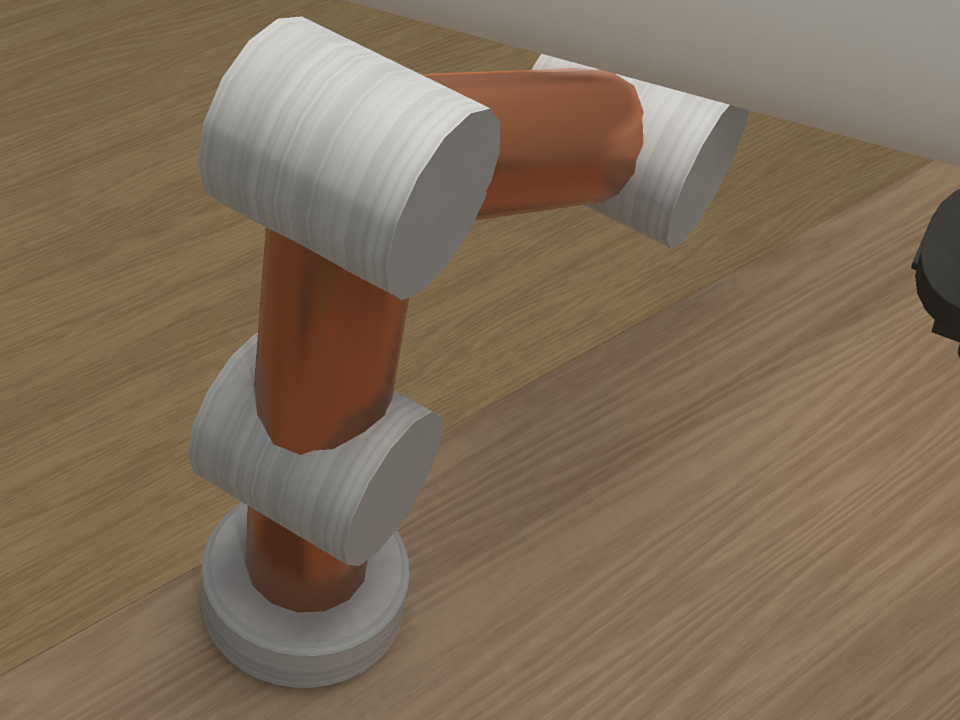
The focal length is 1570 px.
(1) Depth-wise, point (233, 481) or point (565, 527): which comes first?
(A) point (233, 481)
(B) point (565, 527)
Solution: A
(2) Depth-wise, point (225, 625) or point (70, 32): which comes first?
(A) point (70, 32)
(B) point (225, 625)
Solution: B
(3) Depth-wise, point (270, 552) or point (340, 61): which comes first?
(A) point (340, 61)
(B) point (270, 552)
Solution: A
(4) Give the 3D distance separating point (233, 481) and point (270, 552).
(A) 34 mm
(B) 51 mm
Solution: B
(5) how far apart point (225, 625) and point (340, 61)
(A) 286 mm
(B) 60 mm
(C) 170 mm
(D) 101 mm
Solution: A
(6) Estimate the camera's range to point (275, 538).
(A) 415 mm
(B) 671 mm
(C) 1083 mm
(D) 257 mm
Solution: B
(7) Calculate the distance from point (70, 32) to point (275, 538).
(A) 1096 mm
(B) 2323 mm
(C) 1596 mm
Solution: C
